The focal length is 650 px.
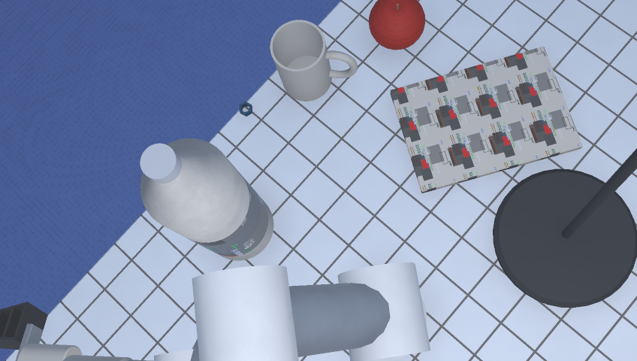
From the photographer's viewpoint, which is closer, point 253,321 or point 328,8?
point 253,321

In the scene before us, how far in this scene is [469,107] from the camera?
0.83 meters

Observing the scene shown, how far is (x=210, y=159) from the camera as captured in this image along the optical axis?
1.924 feet

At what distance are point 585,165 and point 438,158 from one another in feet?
0.59

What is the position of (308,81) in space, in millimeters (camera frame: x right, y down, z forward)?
(-12, -121, 799)

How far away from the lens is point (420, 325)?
60.1 cm

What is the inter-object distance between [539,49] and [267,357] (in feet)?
1.86

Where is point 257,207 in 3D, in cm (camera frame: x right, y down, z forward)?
(-6.7, 3.0, 71.8)

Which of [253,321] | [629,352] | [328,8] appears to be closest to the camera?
[253,321]

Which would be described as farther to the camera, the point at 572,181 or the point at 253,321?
the point at 572,181

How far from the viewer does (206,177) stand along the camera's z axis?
1.880 feet

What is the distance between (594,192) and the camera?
779 mm

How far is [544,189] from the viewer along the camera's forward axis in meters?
0.79

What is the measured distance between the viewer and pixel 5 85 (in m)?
1.80

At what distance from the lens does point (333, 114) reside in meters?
0.85

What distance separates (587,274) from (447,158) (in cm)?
21.2

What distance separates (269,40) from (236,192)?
3.957 ft
